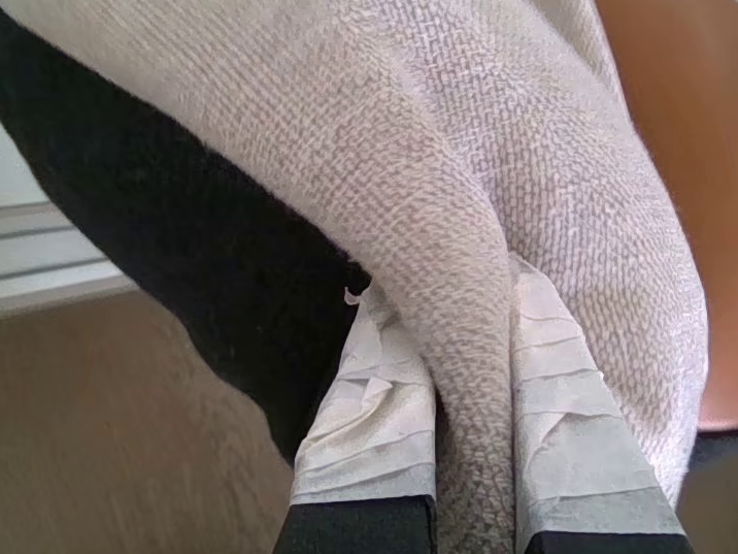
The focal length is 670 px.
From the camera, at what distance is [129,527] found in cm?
77.7

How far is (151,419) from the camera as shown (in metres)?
0.829

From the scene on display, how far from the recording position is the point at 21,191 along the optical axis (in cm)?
73.9

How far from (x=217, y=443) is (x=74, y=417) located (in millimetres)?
182

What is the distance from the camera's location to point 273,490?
35.36 inches

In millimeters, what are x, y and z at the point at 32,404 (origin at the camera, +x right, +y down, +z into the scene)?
(-373, 142, 749)

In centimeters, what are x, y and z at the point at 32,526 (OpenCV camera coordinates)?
(-36.0, 26.8, 71.7)

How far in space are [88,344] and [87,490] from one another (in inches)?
6.64

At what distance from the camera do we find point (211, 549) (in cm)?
83.0

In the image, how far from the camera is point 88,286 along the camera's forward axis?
0.760 m

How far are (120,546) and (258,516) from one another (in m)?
0.179

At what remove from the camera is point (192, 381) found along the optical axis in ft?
2.865

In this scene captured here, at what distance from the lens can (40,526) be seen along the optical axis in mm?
721

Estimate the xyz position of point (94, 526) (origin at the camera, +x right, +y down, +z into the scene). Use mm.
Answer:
(-310, 282, 754)

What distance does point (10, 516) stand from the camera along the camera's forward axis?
2.319ft
